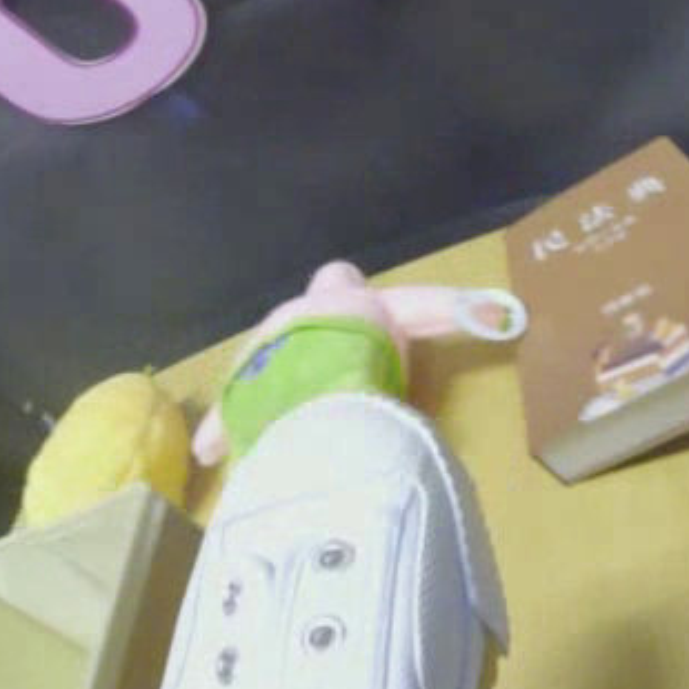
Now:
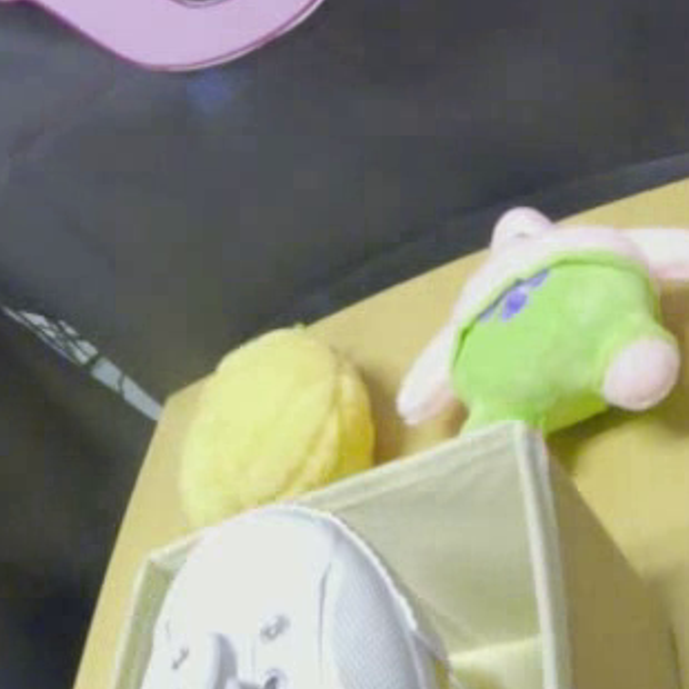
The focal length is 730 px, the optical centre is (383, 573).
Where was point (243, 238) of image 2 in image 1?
[127, 278]
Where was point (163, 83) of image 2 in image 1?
[58, 135]
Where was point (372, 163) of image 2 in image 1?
[237, 211]
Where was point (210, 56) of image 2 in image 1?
[95, 113]
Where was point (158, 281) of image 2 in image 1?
[56, 314]
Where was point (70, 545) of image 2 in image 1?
out of view
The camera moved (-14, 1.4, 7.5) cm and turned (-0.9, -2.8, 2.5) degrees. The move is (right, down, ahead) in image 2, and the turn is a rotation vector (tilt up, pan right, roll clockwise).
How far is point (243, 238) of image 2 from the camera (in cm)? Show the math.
Same point in image 1: (127, 278)
Lens distortion: too large to triangulate
Depth ≈ 73.5 cm
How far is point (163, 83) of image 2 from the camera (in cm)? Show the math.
Same point in image 1: (58, 135)
Lens distortion: too large to triangulate
Depth ≈ 56.6 cm
